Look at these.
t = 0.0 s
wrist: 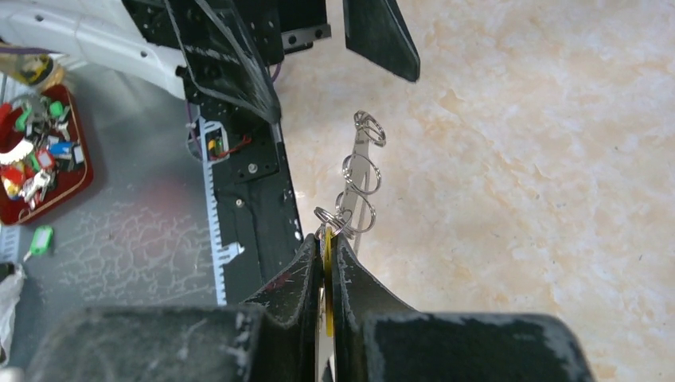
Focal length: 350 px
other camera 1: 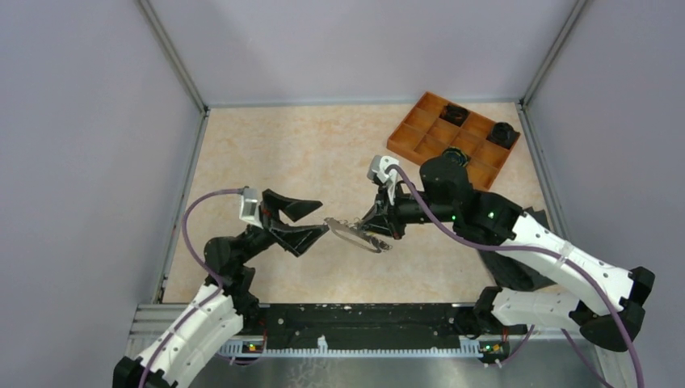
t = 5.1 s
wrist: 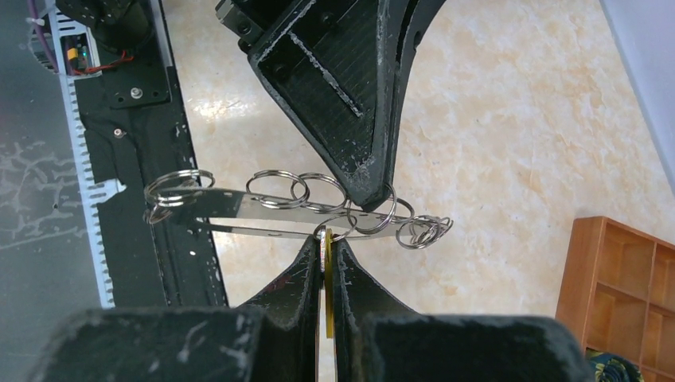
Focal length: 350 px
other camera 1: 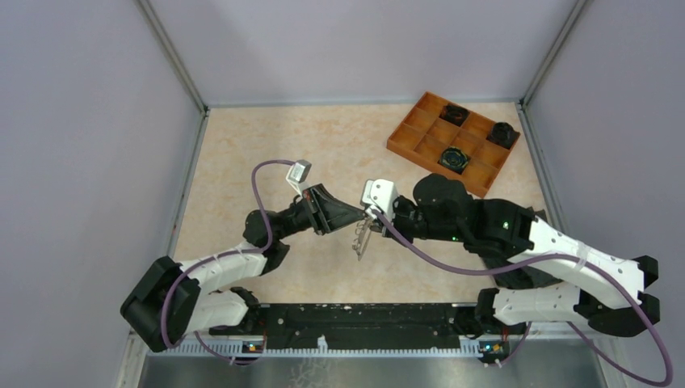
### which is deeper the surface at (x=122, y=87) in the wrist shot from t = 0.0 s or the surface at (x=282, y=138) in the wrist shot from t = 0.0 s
The surface at (x=122, y=87) in the wrist shot from t = 0.0 s.

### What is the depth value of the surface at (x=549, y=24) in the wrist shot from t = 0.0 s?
Around 47.7 cm.

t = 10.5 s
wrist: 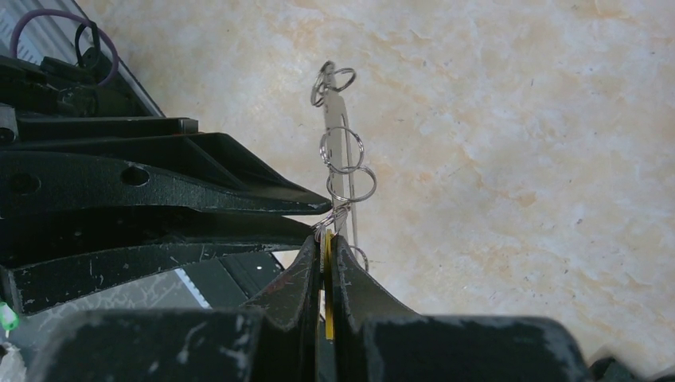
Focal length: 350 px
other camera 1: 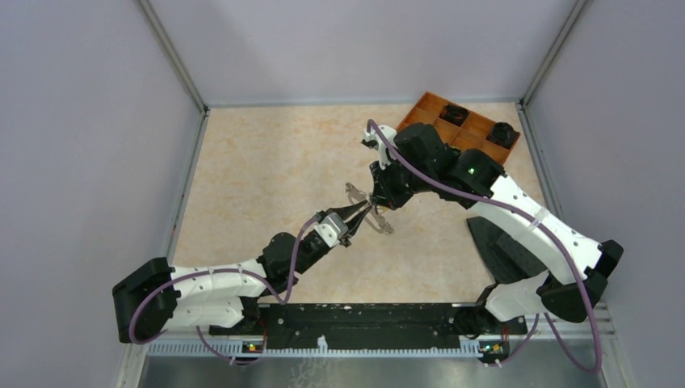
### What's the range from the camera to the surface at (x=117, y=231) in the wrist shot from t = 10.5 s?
Around 15.0 cm.

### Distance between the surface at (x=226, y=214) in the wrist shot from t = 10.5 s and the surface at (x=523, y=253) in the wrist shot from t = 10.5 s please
Around 33.9 cm.

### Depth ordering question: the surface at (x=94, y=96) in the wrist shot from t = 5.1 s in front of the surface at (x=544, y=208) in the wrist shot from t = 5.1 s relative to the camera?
Yes.

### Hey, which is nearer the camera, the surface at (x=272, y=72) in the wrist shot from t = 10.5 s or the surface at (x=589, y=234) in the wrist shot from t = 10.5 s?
The surface at (x=589, y=234) in the wrist shot from t = 10.5 s.

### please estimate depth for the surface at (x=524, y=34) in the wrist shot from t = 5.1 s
Around 55.3 cm.

